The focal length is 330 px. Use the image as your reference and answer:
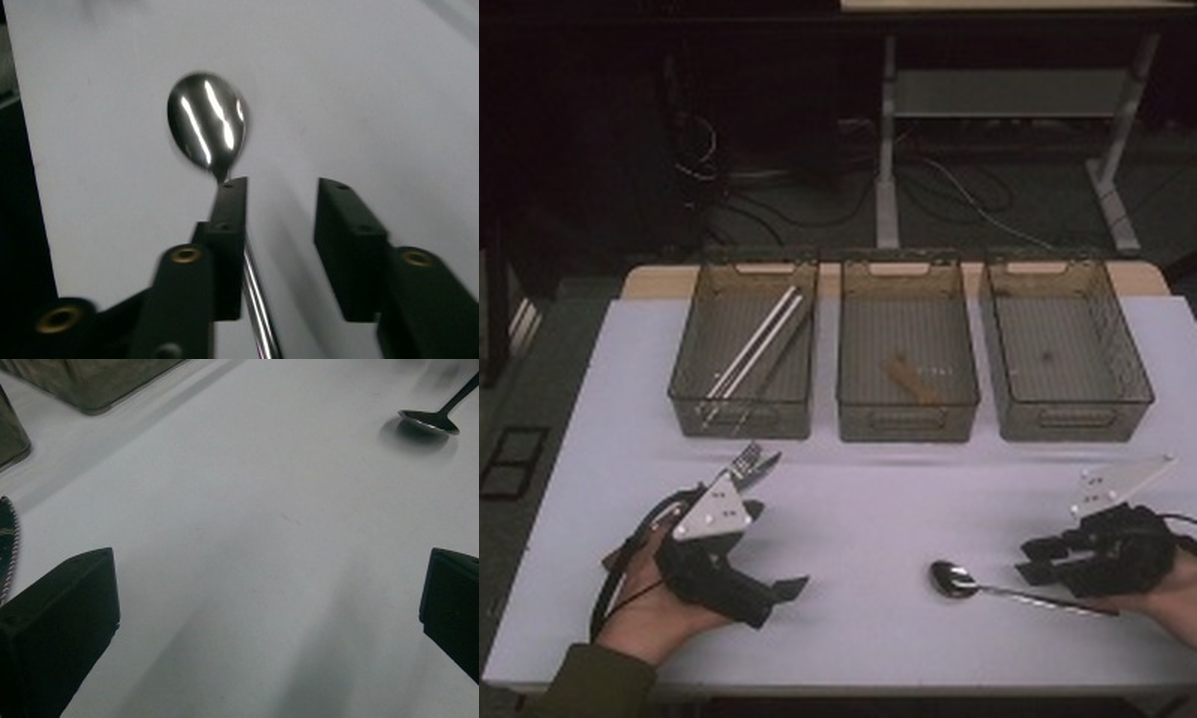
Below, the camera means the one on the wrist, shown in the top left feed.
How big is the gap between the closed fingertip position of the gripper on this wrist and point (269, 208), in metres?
0.030

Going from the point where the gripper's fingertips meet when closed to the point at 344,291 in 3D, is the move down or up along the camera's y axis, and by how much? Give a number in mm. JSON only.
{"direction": "down", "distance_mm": 19}

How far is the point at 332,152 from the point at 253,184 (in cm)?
3.9

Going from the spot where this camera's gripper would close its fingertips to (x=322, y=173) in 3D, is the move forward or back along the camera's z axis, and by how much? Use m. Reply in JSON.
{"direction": "forward", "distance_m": 0.031}

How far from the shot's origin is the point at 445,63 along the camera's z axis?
154 millimetres

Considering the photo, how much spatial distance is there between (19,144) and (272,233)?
0.236 m

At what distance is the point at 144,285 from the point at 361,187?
10.0 cm

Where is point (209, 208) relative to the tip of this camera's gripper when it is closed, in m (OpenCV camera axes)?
(-0.026, 0.007, 0.035)

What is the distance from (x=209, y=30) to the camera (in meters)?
0.198

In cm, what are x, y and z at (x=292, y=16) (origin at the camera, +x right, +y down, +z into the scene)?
(3.1, -9.5, 18.9)

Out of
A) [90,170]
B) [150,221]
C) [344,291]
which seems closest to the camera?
[344,291]

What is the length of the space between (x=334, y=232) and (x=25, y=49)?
247 millimetres

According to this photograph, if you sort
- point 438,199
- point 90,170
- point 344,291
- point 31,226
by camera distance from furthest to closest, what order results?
point 31,226 → point 90,170 → point 438,199 → point 344,291

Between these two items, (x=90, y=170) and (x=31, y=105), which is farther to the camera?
(x=31, y=105)

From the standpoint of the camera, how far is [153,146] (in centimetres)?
16.9

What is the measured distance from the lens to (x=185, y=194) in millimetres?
153

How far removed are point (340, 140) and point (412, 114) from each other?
35 mm

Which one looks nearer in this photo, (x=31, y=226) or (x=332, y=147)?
(x=332, y=147)

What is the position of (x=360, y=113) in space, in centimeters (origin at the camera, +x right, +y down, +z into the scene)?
(5.7, -3.2, 15.2)

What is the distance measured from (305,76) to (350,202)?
0.332 feet

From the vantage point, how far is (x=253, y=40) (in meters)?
0.186

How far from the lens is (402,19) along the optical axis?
17.1cm

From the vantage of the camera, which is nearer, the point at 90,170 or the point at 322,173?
the point at 322,173

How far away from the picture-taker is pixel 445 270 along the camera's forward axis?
6.4 cm

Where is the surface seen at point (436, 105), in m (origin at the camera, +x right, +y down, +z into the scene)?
(0.090, -0.034, 0.145)

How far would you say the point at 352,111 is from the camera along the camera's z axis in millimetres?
153

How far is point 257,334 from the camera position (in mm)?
121
